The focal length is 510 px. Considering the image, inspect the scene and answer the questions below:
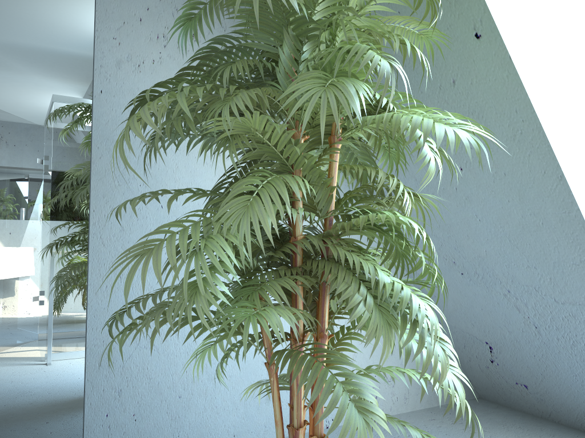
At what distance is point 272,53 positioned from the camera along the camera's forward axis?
4.50 ft

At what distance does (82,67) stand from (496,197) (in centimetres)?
175

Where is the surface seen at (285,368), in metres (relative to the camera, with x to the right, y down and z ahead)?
(-0.03, 0.72, 2.44)

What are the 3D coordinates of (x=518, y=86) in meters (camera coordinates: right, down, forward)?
(0.74, -0.44, 1.67)

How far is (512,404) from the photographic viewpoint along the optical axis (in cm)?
284

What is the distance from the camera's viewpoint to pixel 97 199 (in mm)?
2052

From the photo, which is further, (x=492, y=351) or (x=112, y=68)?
(x=492, y=351)

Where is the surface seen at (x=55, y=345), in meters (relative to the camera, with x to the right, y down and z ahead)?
(-0.92, 0.49, 1.97)

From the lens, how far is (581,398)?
2.37 m

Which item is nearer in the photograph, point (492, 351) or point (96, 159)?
point (96, 159)

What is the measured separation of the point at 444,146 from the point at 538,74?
46 cm

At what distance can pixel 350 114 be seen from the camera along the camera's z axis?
87cm

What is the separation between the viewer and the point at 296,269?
120 centimetres

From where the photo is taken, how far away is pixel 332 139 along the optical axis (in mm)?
1270

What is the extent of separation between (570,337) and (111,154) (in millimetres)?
2099

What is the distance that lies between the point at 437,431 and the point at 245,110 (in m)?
2.13

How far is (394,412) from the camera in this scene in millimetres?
2750

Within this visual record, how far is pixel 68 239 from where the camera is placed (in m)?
2.01

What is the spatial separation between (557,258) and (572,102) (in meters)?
0.60

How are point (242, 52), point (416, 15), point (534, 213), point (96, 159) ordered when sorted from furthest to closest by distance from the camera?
point (96, 159)
point (534, 213)
point (416, 15)
point (242, 52)

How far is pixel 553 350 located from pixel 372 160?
4.86 feet

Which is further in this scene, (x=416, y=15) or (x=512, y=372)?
(x=512, y=372)

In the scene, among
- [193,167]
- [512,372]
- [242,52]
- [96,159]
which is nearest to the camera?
[242,52]
